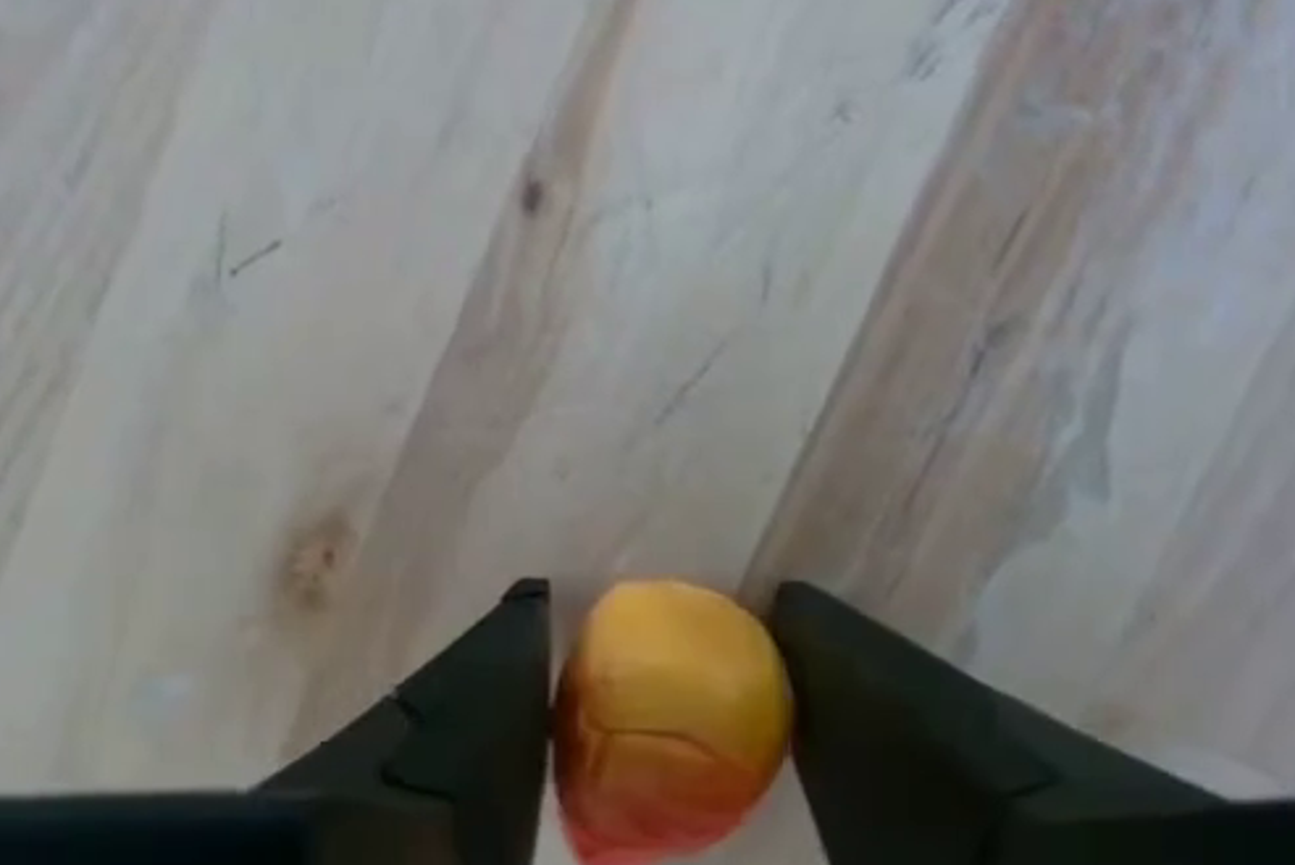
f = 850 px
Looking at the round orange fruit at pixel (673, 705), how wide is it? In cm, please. about 2.5 centimetres
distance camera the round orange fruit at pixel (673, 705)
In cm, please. about 8.9 centimetres
